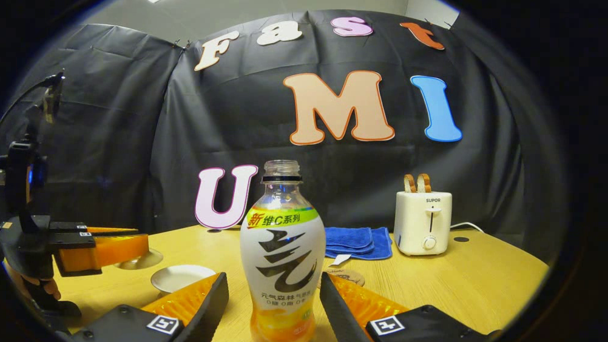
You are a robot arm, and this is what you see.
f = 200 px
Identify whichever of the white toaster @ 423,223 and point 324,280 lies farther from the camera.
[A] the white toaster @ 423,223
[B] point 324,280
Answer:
A
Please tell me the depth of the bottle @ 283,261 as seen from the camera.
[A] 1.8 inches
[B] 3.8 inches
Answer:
B
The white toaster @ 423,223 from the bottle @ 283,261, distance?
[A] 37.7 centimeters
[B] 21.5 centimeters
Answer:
A
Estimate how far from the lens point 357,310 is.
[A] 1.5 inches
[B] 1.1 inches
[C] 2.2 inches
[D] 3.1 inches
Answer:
D
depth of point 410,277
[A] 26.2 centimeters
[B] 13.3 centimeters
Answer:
A
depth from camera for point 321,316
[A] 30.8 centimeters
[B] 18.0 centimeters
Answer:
B
